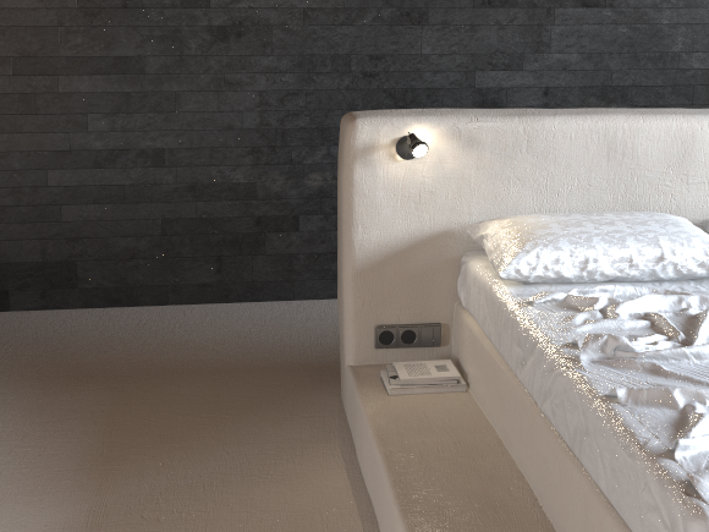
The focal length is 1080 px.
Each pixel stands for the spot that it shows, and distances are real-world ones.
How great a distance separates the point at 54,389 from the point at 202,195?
4.32 feet

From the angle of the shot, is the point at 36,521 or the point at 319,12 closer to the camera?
the point at 36,521

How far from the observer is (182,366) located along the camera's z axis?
4.54m

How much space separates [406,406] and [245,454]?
587 mm

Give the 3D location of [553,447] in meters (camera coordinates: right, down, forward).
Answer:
(0.52, 0.47, 2.87)

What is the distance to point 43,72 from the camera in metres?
4.93

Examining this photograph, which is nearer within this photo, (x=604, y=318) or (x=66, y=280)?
(x=604, y=318)

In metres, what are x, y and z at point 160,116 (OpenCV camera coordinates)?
(-0.92, -0.70, 5.07)

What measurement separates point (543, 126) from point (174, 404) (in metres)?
1.72

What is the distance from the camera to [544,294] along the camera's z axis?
3.30 meters

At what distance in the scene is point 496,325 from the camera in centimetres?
346

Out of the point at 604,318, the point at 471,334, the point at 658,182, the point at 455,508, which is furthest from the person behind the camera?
the point at 658,182

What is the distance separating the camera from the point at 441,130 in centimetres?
381

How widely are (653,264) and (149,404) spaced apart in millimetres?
1925

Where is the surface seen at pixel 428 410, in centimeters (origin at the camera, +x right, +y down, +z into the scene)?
(24, 47, 360)

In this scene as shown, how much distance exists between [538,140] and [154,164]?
2.05 m

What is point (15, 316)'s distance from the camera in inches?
203

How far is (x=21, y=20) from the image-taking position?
15.9ft

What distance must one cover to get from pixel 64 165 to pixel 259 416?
1.76 meters

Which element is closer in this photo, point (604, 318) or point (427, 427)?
point (604, 318)

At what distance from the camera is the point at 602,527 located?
2522mm

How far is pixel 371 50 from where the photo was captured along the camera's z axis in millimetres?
5143

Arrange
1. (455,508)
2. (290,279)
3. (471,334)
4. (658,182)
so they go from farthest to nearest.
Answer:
1. (290,279)
2. (658,182)
3. (471,334)
4. (455,508)
